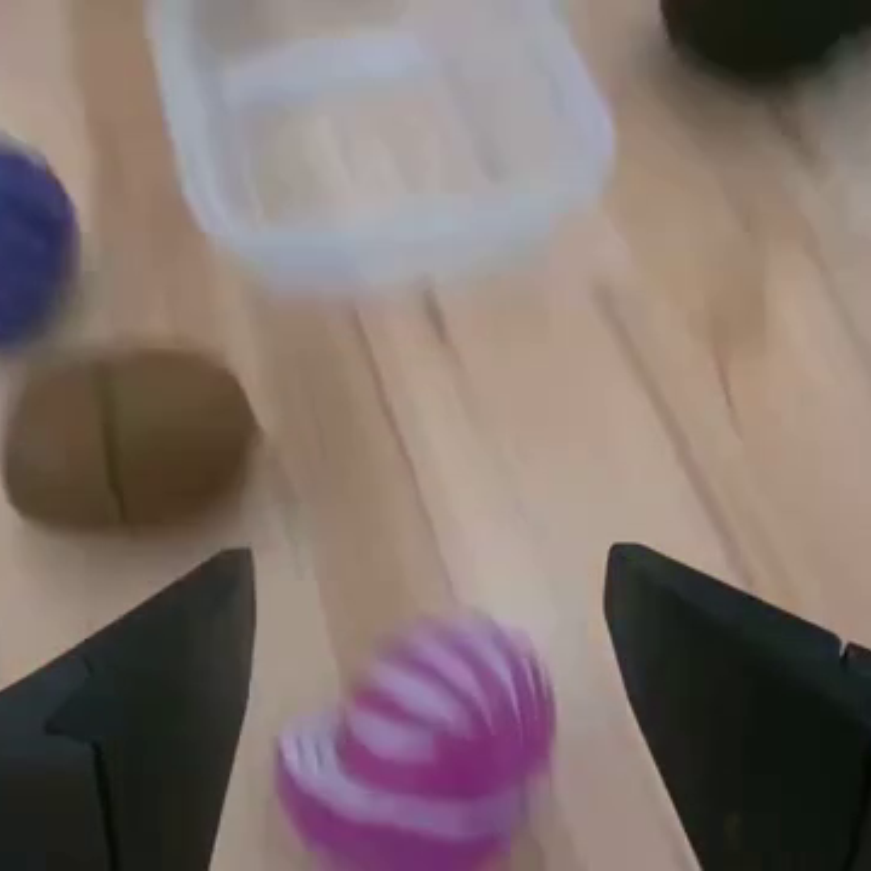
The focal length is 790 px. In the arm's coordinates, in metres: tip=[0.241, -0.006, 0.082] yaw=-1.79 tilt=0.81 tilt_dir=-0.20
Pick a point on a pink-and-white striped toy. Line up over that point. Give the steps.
Pink-and-white striped toy: pixel (407, 773)
Where the gripper would land: (410, 666)
Gap right in the picture ≈ -0.001 m
Gap up in the picture ≈ -0.022 m
Picture right, in the arm's axes = (cos(yaw), sin(yaw)) = (cos(-1.79), sin(-1.79)) = (-0.217, -0.976)
Picture up, in the arm's axes = (-sin(yaw), cos(yaw)) = (0.976, -0.217)
Move = gap right × picture right + gap up × picture up = -0.001 × (-0.217, -0.976) + (-0.022) × (0.976, -0.217) = (-0.021, 0.006) m
New position = tip + move = (0.241, -0.006) + (-0.021, 0.006) = (0.220, 0.000) m
Distance to move = √((-0.021)² + 0.006²) = 0.022 m
Lined up before moving (within 0.02 m)? 0.022 ≥ 0.02, so no
